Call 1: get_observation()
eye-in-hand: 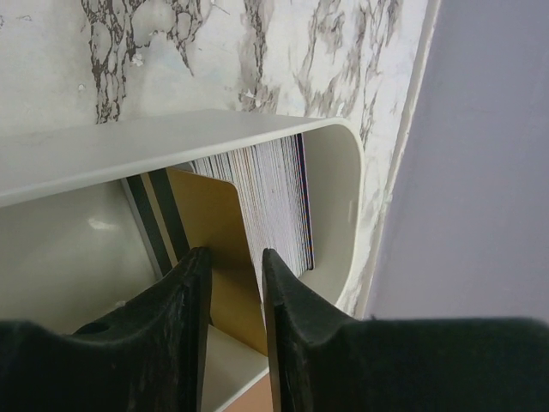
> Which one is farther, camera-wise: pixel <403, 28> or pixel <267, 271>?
pixel <403, 28>
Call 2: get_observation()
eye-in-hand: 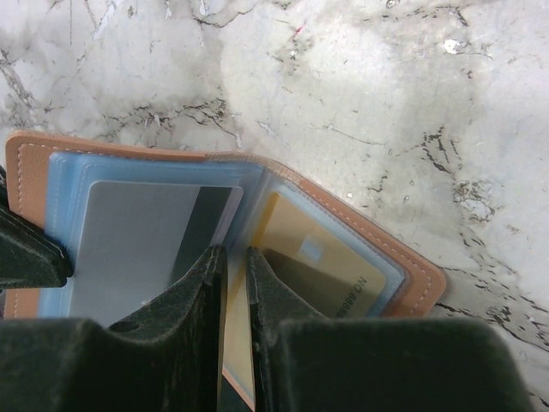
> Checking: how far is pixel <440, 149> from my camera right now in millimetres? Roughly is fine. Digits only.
111
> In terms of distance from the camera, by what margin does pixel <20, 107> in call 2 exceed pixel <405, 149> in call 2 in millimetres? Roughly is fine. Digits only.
168
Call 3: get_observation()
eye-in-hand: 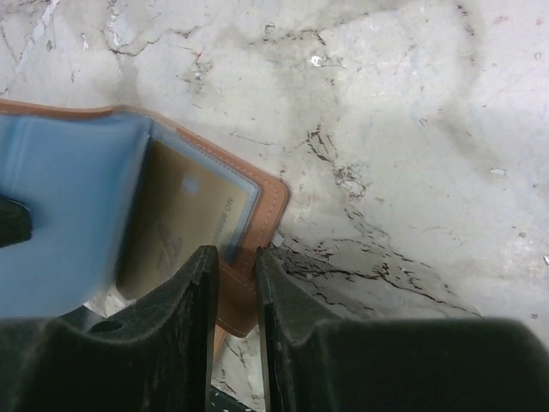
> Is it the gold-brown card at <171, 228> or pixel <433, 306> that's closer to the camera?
pixel <433, 306>
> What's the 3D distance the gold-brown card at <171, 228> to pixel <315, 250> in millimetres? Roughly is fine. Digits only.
70
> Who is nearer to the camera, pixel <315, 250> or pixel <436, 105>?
pixel <436, 105>
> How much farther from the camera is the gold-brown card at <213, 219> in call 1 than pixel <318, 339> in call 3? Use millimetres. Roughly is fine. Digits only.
94
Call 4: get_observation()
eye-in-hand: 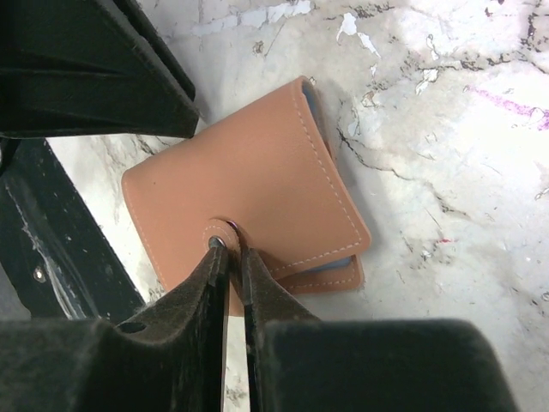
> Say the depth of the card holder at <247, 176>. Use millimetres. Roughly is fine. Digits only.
142
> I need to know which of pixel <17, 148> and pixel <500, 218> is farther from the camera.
pixel <17, 148>
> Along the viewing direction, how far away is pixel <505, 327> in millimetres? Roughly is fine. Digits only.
125
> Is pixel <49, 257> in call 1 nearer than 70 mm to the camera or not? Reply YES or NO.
NO
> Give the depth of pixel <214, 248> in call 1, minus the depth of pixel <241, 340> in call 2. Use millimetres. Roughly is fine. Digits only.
-28
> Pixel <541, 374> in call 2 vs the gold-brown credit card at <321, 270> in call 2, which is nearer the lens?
pixel <541, 374> in call 2
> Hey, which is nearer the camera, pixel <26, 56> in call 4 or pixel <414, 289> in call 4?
pixel <26, 56> in call 4
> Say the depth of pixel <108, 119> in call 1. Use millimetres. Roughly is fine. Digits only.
158
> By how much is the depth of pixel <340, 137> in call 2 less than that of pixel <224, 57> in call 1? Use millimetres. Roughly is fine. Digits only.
72
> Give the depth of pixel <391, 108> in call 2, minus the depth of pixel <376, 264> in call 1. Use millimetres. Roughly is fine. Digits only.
-342
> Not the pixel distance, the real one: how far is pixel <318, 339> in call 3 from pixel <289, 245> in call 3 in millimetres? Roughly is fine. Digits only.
111
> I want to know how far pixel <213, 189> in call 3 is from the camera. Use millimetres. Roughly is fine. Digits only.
156
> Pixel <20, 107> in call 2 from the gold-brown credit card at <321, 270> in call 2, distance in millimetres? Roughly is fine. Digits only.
286
